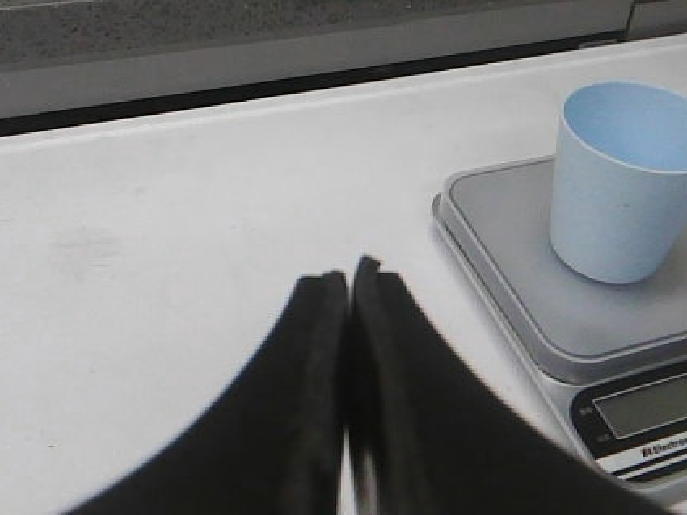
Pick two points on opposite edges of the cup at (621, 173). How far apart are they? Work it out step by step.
True size ~ 10.3 cm
Endpoints: (574, 270), (664, 89)
Apparent size = sqrt((664 - 574)**2 + (270 - 89)**2) = 202 px
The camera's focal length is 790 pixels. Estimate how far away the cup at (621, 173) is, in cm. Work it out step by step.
Depth = focal length * true size / apparent size = 790 * 10.3 / 202 = 40.3 cm
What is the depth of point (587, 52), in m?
0.678
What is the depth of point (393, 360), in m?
0.088
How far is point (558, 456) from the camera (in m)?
0.069
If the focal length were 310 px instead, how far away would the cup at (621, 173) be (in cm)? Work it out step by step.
Depth = focal length * true size / apparent size = 310 * 10.3 / 202 = 15.8 cm
